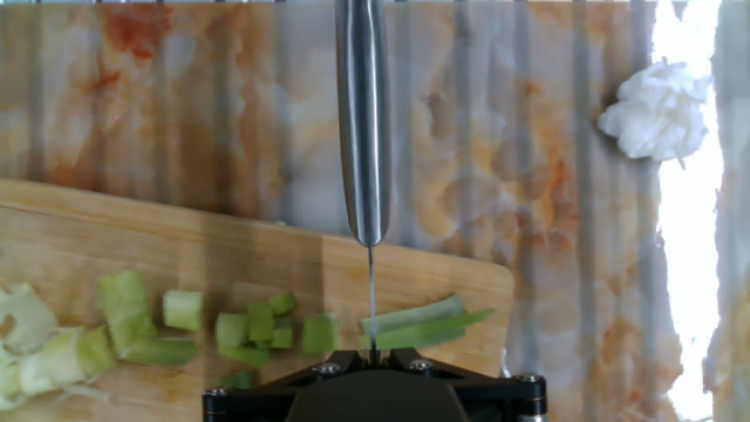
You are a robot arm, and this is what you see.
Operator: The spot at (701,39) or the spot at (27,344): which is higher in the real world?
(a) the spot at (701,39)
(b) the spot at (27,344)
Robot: b
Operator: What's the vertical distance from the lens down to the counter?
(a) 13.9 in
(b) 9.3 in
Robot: a
